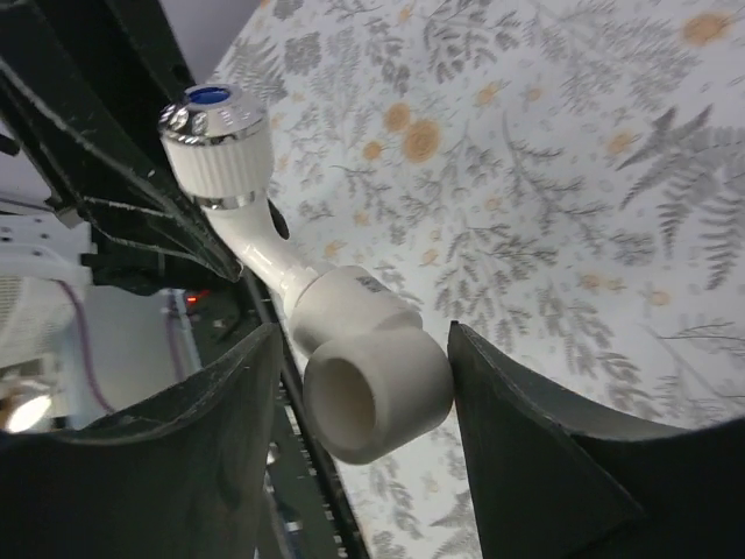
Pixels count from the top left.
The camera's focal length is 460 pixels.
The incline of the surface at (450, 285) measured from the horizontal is 0 deg.
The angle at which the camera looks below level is 52 deg.
